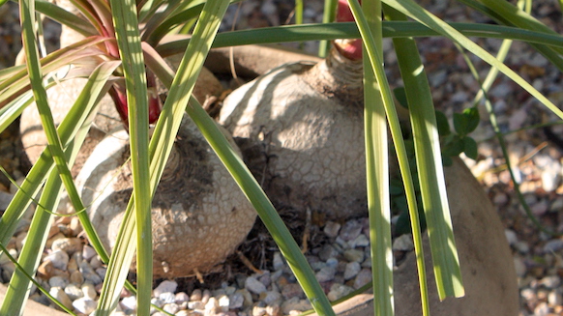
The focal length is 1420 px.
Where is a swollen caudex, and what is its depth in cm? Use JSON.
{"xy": [177, 203], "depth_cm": 100.9}
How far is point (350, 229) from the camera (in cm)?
108.1
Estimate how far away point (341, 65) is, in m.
1.06
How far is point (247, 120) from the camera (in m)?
1.09
